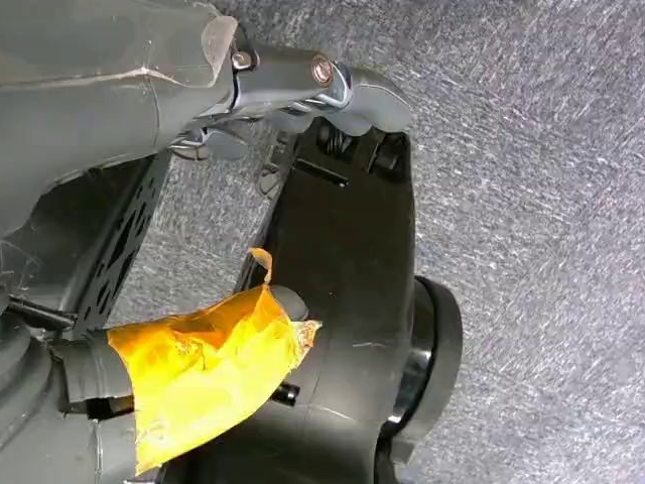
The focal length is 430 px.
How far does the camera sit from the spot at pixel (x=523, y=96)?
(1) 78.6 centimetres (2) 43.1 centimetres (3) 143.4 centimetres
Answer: (1)
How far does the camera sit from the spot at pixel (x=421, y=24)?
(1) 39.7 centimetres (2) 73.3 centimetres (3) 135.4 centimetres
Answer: (2)
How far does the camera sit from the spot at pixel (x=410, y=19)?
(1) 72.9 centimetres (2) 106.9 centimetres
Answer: (1)
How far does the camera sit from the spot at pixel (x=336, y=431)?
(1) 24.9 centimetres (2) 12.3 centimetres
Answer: (1)
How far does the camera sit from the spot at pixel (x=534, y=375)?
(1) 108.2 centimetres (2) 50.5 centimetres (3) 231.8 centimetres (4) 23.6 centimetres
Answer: (1)
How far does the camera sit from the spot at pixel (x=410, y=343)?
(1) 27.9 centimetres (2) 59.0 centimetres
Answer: (1)
